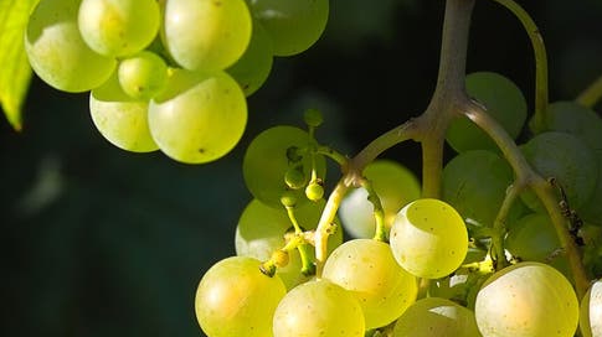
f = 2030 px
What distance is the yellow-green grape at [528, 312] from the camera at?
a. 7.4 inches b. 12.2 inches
b
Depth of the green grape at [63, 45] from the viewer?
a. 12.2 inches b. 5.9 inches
a
